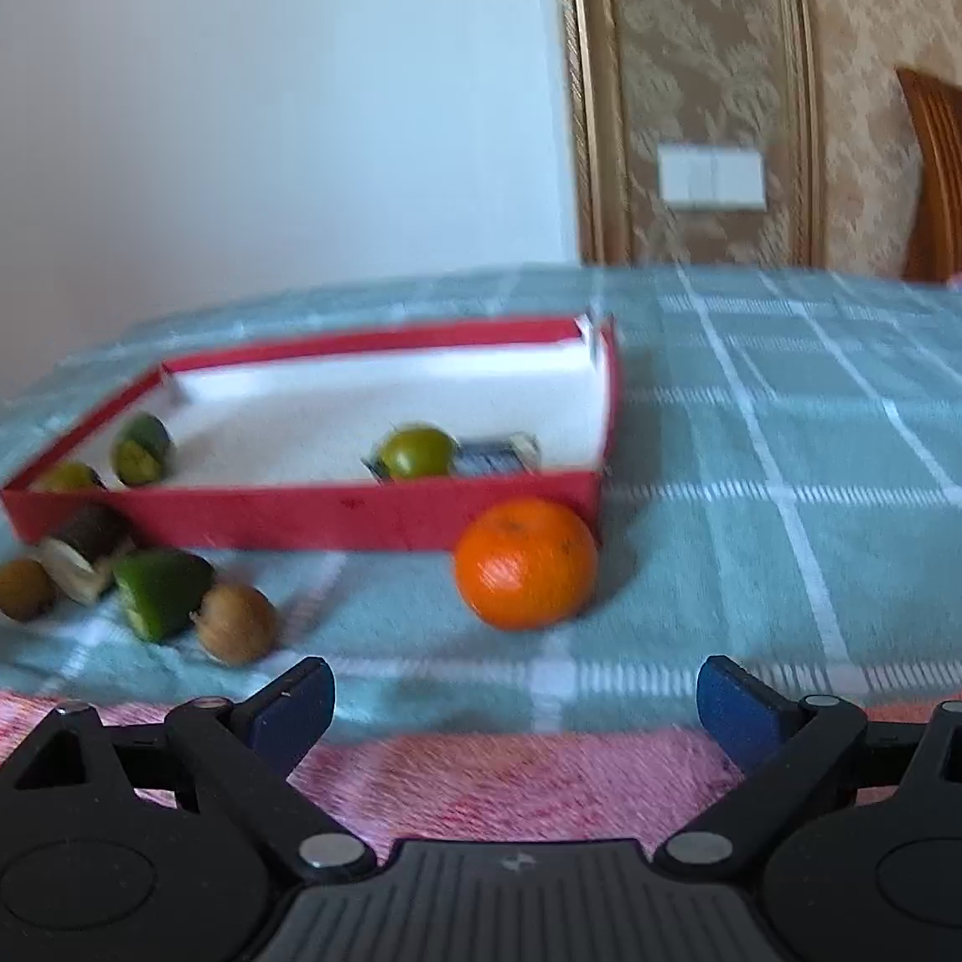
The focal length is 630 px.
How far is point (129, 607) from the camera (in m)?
0.19
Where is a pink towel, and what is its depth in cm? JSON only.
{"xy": [390, 787], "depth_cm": 13.6}
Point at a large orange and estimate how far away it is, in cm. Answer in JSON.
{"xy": [524, 564], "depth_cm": 18.4}
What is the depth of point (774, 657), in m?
0.18
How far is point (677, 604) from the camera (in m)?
0.20
